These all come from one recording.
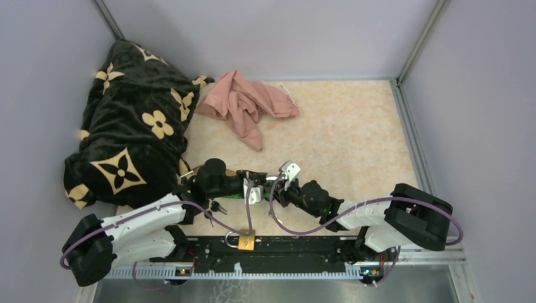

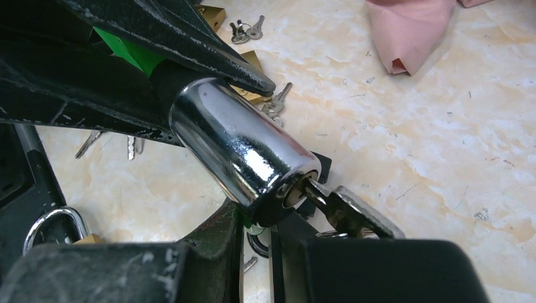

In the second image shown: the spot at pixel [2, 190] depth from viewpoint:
0.267 metres
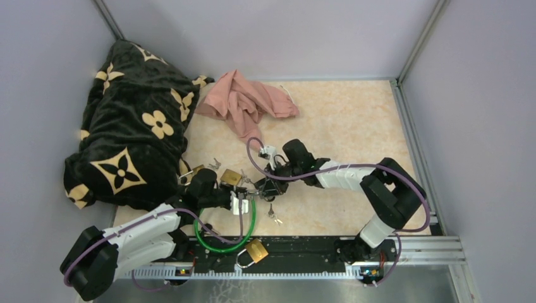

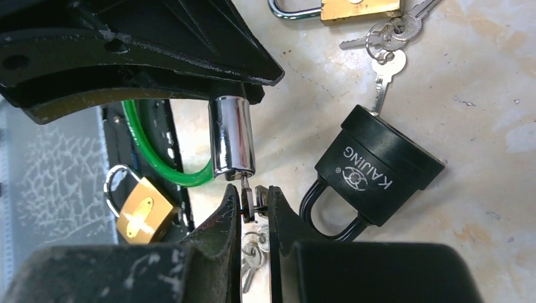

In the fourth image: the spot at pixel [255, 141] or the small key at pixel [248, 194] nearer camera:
the small key at pixel [248, 194]
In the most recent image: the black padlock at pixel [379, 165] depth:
0.147 metres
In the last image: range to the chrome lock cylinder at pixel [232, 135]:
0.131 metres
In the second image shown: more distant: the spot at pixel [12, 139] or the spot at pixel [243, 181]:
the spot at pixel [12, 139]
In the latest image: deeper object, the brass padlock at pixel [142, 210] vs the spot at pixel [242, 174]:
the brass padlock at pixel [142, 210]
